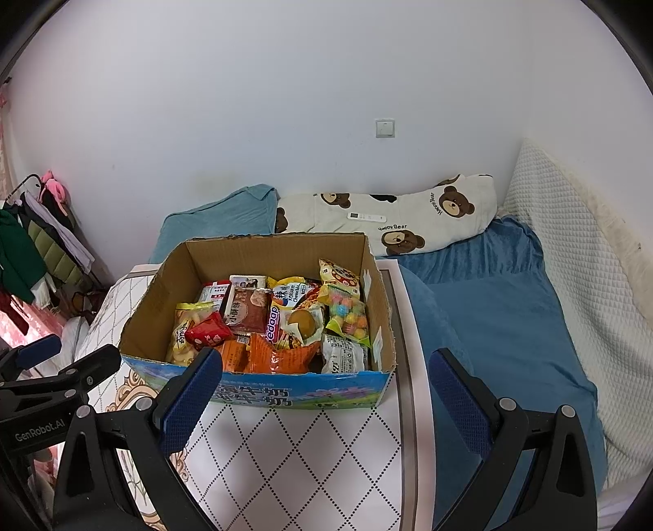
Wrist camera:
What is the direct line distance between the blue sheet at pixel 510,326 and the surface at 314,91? approx. 1.138 meters
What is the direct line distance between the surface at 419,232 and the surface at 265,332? approx. 0.801 meters
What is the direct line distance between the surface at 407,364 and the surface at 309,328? approx. 0.147 meters
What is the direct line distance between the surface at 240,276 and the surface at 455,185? approx. 0.976 meters
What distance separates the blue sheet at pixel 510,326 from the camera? approx. 0.659 meters
